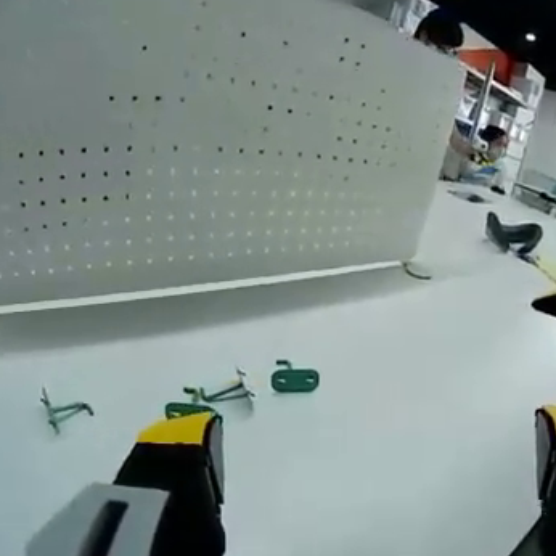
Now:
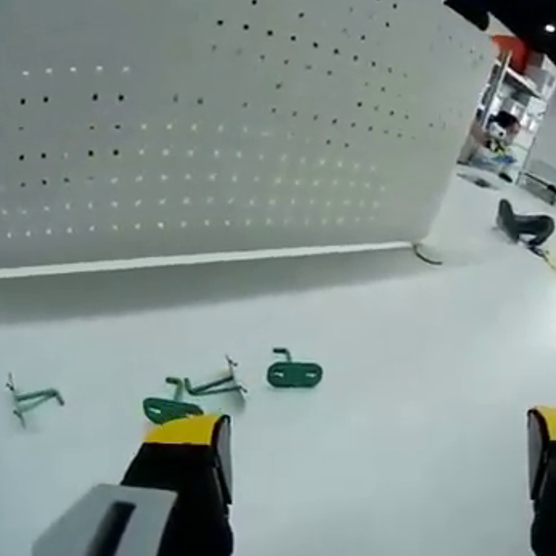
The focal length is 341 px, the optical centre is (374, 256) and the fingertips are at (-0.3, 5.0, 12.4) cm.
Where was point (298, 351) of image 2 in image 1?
[298, 361]
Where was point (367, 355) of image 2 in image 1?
[361, 364]
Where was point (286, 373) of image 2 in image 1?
[288, 379]
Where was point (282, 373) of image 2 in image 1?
[284, 379]
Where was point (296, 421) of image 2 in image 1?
[299, 425]
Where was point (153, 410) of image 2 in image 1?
[173, 413]
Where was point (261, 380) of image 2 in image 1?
[266, 386]
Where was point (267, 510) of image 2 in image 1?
[269, 512]
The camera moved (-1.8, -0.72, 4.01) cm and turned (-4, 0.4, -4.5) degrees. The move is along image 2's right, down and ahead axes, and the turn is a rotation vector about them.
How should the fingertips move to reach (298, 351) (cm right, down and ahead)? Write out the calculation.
Match in image 1: (298, 361)
Lens distortion: too large to triangulate
Depth by eye ~ 29.4 cm
Right of the camera ~ -6.9 cm
Down from the camera ~ 8.5 cm
Offset = (right, down, depth) - fingertips = (-6.9, 8.5, 29.4) - (-0.3, 5.0, 12.4) = (-6.6, 3.5, 17.0) cm
Would closing now pinch that exact spot? no
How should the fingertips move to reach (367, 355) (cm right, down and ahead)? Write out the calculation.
Match in image 1: (361, 364)
Lens distortion: small
Without the rotation = (361, 364) rotated by (4, -0.4, 4.5) degrees = (352, 337)
Disparity in y = 337 - 355 = -18 px
Pixels from centre = 337 - 256 = 81 px
Depth = (focal length * move down - pixels from centre * move ahead) / disparity = (341 * (-0.72) - 81 * 4.01) / (-18) = (-245.52 - 324.81) / (-18) = -570.33 / (-18) = 31.7 cm
Right of the camera ~ -0.7 cm
Down from the camera ~ 9.5 cm
Offset = (right, down, depth) - fingertips = (-0.7, 9.5, 31.7) - (-0.3, 5.0, 12.4) = (-0.4, 4.5, 19.3) cm
Would closing now pinch that exact spot? no
